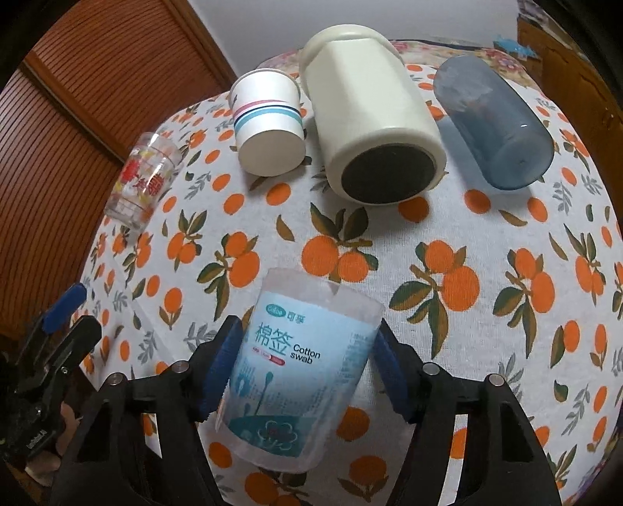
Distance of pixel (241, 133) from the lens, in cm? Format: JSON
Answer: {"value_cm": 15.2}
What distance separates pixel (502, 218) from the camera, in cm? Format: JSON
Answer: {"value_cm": 11.9}
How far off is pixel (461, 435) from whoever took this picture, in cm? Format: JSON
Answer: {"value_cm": 8.2}
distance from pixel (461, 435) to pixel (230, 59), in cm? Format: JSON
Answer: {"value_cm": 250.6}
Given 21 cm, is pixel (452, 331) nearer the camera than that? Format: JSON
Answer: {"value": true}
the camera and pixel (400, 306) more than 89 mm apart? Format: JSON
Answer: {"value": true}
